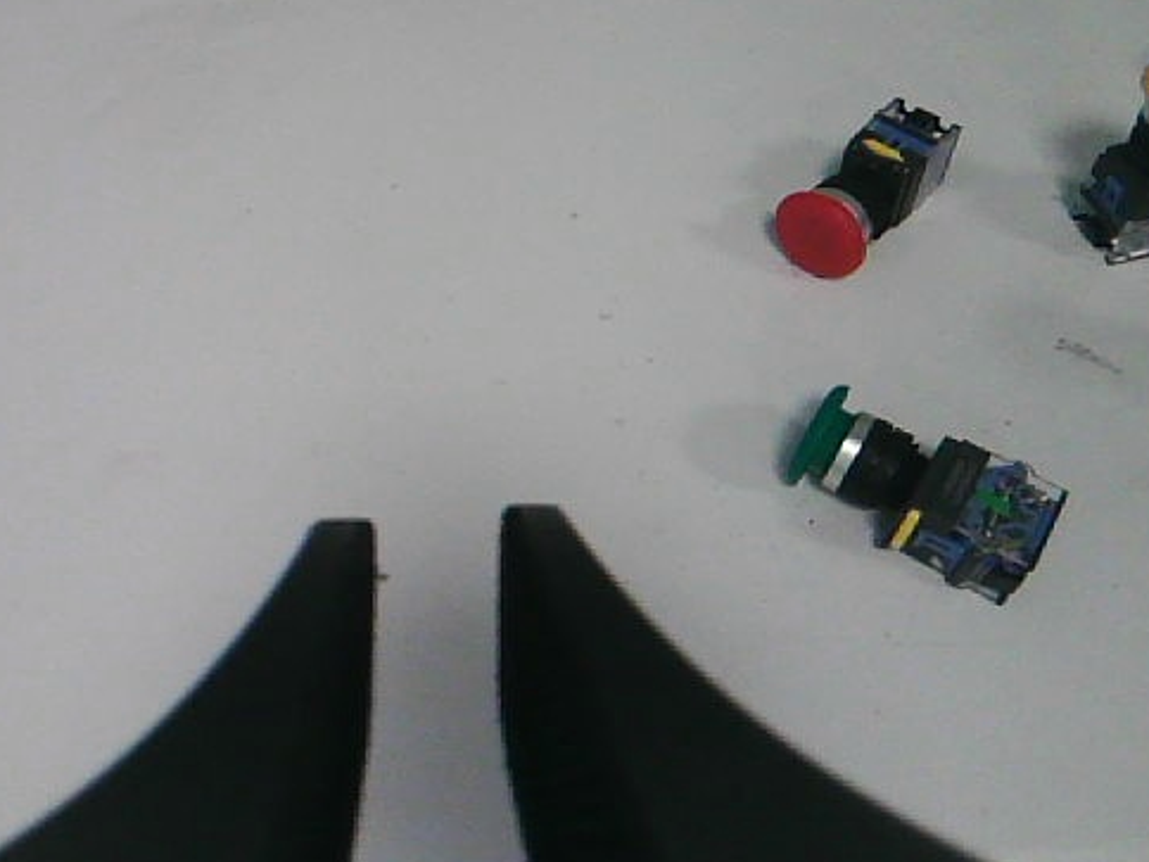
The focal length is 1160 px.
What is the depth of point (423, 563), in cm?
39.6
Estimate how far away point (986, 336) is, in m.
0.449
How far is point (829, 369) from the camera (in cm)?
44.1
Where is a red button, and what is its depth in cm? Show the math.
Location: (824, 233)
Opposite edges: (777, 233), (867, 233)
Size in pixels = 867 - 777 = 90 px
True size: about 3.7 cm
Depth = focal length * true size / size in pixels = 1160 * 3.7 / 90 = 47.7 cm
